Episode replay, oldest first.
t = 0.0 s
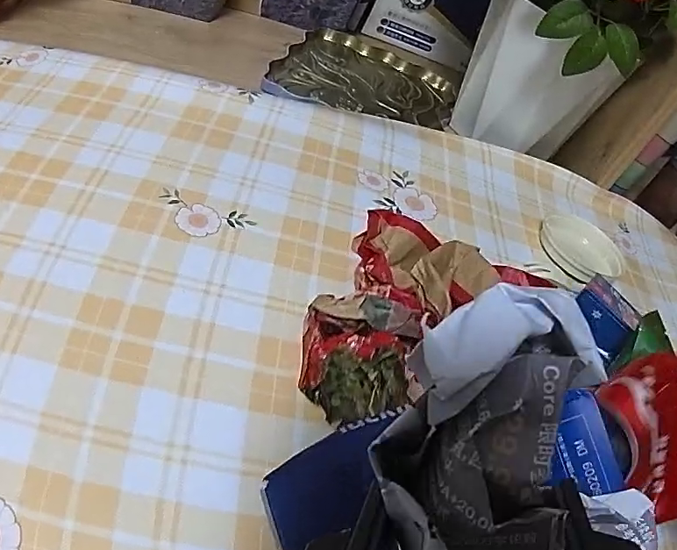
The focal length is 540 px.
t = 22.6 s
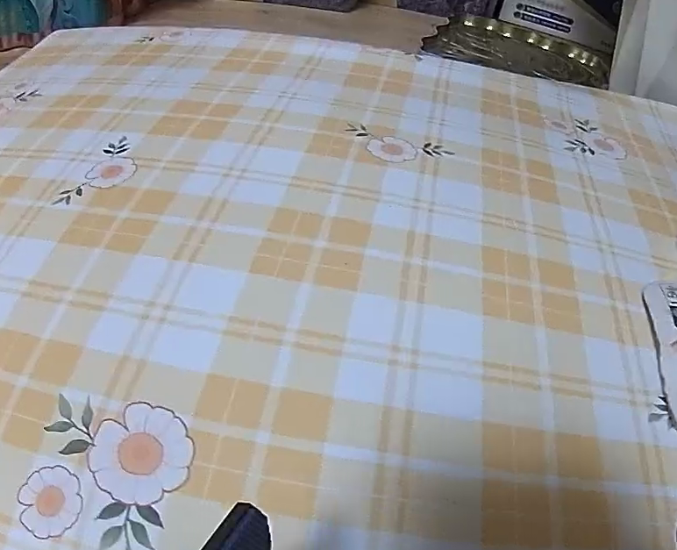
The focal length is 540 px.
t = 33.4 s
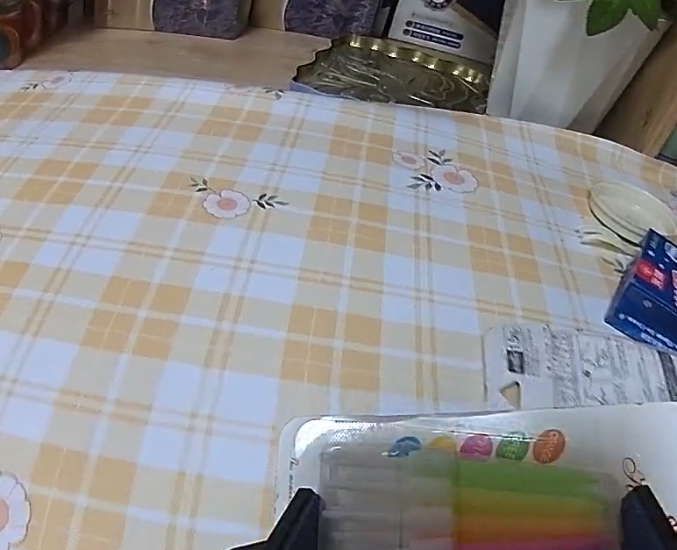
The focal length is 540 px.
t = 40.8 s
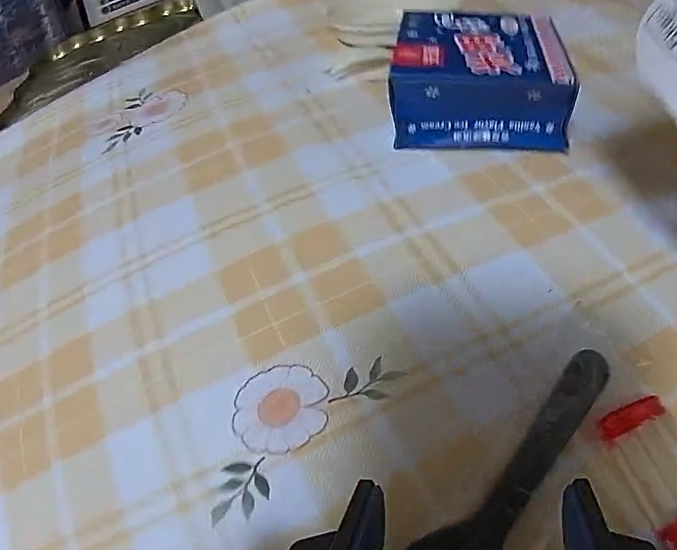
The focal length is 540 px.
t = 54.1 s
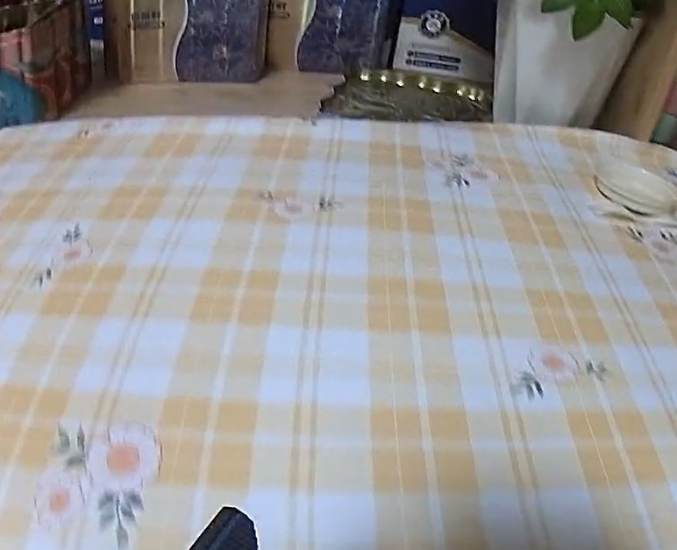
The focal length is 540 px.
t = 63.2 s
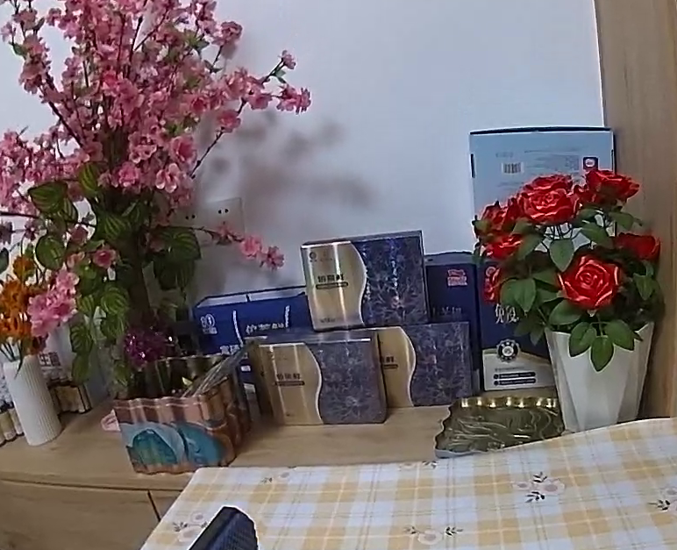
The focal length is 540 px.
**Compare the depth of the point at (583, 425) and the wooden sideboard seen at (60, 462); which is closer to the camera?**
point at (583, 425)

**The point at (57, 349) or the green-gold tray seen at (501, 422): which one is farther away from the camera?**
point at (57, 349)

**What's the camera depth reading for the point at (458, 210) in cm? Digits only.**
107.1

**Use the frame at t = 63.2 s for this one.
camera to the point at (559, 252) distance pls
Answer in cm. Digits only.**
65.9

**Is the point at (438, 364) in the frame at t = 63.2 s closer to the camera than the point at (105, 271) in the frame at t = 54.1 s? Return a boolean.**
False

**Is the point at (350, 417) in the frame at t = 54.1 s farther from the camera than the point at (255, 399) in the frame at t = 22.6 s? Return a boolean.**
True

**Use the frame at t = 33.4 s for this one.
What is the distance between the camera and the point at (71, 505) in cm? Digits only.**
19.2

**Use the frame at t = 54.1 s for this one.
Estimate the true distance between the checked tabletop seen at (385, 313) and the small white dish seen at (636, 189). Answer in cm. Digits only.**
33.1

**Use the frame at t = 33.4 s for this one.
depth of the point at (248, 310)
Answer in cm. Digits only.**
28.3

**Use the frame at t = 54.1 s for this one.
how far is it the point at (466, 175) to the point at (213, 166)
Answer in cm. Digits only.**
22.3

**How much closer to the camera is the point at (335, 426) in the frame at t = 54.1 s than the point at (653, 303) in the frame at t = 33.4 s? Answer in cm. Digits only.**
4.1

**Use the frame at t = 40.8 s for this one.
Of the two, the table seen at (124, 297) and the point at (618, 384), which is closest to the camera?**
point at (618, 384)

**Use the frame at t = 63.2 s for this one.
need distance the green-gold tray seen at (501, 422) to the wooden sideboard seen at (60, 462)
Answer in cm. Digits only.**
91.0

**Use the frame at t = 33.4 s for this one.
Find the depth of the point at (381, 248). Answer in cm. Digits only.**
33.6

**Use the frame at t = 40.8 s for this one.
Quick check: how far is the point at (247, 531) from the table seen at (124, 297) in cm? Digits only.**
10.9

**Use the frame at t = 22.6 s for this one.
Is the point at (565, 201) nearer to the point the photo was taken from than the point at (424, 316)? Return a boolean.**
False

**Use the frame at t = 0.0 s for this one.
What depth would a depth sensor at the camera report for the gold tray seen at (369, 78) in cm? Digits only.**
62.9

